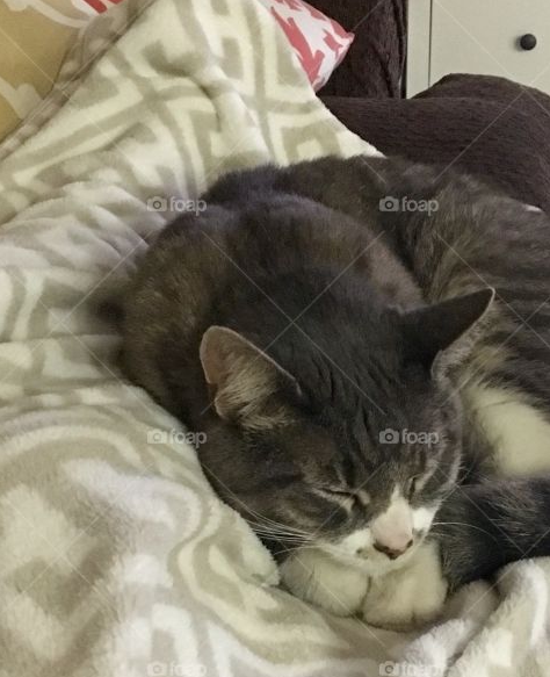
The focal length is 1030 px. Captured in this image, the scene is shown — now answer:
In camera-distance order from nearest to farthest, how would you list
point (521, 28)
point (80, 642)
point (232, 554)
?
point (80, 642)
point (232, 554)
point (521, 28)

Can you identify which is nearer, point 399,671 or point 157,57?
point 399,671

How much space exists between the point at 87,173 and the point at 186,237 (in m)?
0.11

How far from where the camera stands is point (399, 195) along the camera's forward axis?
118 cm

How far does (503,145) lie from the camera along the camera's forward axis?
4.37ft

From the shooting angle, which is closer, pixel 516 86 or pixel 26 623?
pixel 26 623

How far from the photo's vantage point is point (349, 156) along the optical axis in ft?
4.03

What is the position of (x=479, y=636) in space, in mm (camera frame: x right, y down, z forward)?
(148, 215, 737)

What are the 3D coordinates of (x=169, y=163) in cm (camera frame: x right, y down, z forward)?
(-11, -18, 110)

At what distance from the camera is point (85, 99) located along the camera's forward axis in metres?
1.07

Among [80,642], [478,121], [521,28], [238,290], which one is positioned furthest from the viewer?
[521,28]

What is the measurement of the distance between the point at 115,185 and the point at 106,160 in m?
0.03

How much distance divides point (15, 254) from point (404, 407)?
363 mm

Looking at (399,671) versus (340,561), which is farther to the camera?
(340,561)

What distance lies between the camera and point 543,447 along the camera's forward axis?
101cm

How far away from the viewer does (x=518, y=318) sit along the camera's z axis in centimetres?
107

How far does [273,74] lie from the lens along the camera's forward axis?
122 centimetres

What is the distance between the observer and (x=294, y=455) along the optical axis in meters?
0.91

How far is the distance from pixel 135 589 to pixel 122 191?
19.3 inches

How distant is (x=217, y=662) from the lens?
0.68 m

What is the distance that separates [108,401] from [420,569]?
0.97ft

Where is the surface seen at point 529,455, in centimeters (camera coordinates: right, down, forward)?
(26, 12, 101)

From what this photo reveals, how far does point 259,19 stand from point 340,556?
0.65m
